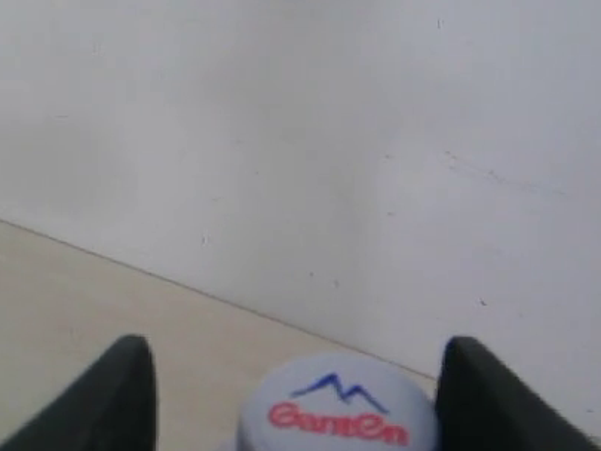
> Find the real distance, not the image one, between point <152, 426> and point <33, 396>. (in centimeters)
36.0
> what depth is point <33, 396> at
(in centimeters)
44.0
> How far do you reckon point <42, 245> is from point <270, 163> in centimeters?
24.1
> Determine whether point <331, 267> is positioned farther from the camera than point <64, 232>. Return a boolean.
false
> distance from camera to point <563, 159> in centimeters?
36.8
